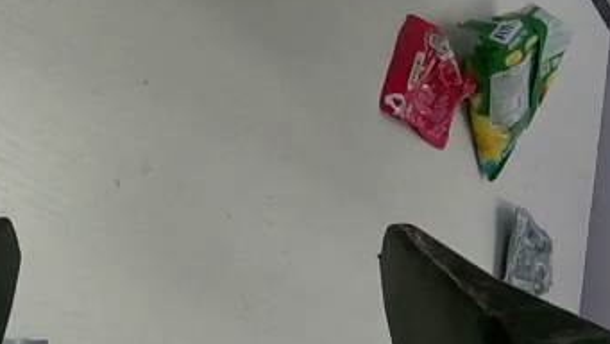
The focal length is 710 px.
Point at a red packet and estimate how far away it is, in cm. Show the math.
Location: (426, 86)
Edge pixels: (404, 121), (446, 42)
Size in the image = √((446 - 404)² + (121 - 42)²) = 89 px
Actual size ≈ 7.0 cm
Depth = focal length × actual size / size in the image = 710 × 7.0 / 89 = 55.8 cm
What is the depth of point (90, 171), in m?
0.344
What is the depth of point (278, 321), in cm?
43.9
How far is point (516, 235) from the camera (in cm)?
65.3
